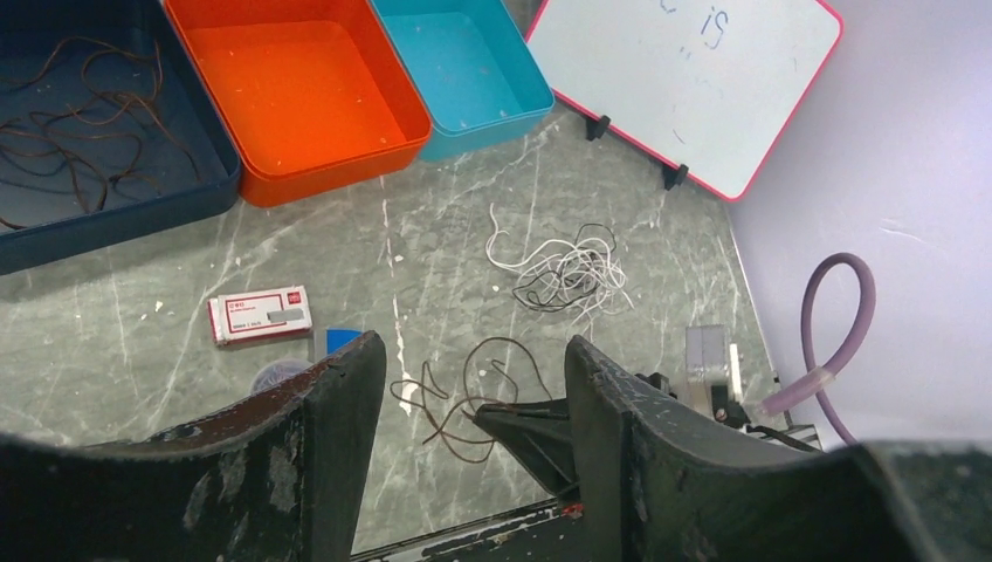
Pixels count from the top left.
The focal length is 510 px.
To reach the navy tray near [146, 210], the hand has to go left.
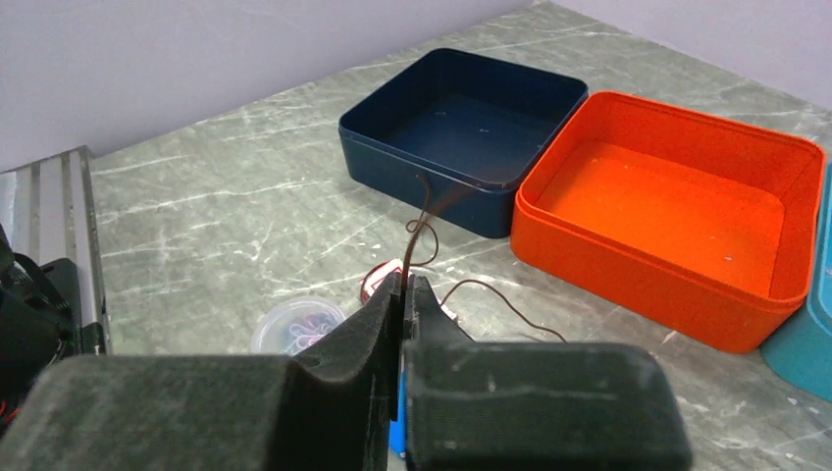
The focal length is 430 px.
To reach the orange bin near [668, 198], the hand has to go right.
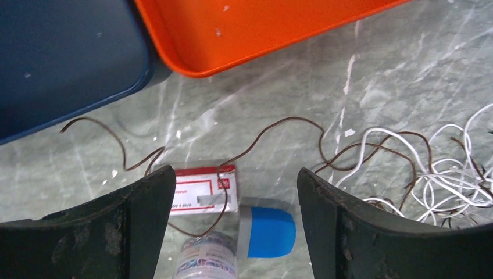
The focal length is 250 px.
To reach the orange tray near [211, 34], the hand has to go left.
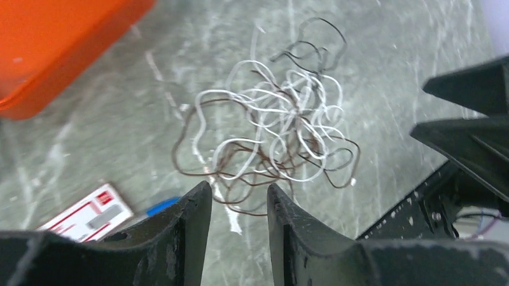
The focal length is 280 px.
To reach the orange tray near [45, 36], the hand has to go left.
